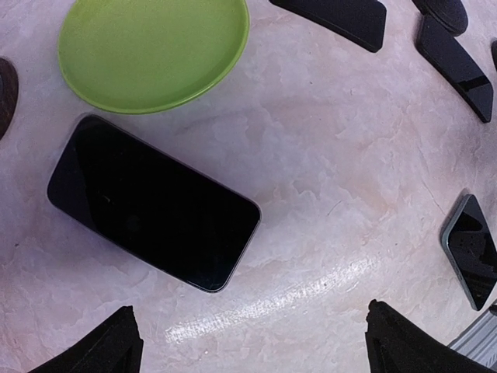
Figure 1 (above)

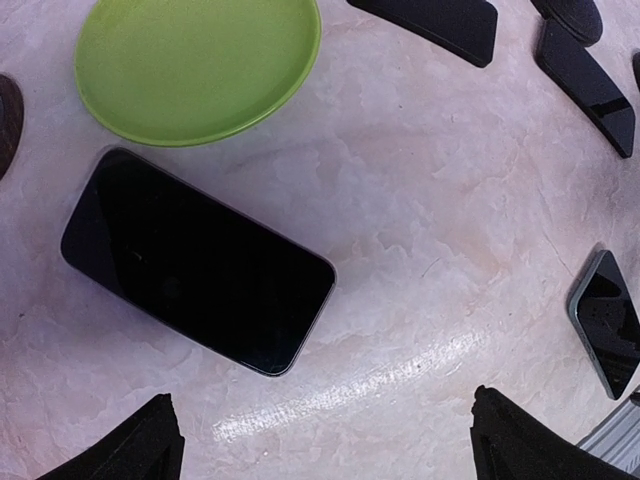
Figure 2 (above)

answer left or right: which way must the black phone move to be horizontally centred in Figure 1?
Left.
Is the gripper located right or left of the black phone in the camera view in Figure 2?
Left.
